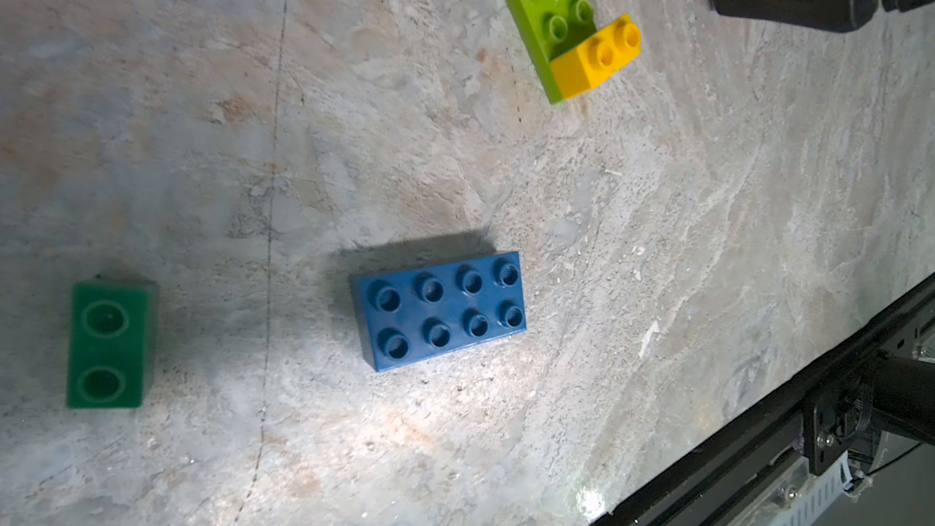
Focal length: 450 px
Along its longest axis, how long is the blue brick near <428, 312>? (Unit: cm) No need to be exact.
6
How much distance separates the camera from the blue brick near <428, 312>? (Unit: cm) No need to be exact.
16
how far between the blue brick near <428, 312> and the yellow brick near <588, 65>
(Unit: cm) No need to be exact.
11
